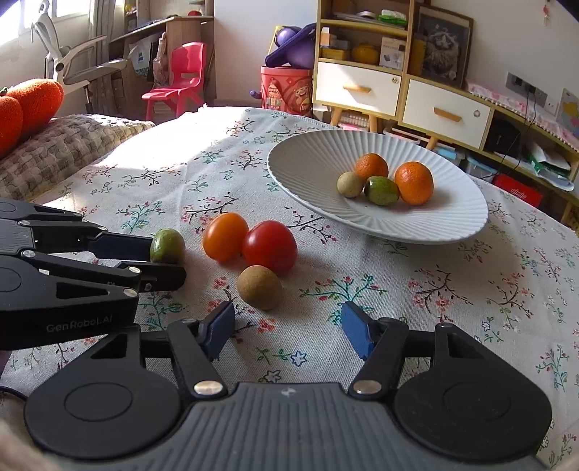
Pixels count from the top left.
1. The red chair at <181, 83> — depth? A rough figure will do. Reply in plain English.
Estimated at 1251 millimetres.
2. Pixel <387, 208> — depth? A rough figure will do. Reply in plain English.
Estimated at 248 millimetres.
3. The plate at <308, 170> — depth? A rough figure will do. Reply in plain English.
Estimated at 259 millimetres.
